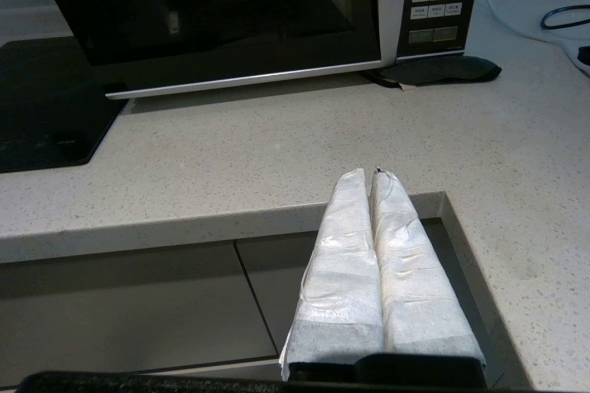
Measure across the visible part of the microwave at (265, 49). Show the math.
Physical span ≈ 48.1 cm
Edges: (82, 49), (463, 49)
Span in pixels = 463 − 82 = 381 px
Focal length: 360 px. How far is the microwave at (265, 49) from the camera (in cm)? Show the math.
Distance from the camera = focal length × physical span / span in pixels = 360 × 48.1 / 381 = 45.4 cm
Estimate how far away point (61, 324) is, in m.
0.422
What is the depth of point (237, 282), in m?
0.413
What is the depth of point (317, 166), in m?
0.386
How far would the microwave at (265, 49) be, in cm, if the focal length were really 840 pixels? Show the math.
Distance from the camera = focal length × physical span / span in pixels = 840 × 48.1 / 381 = 106.0 cm
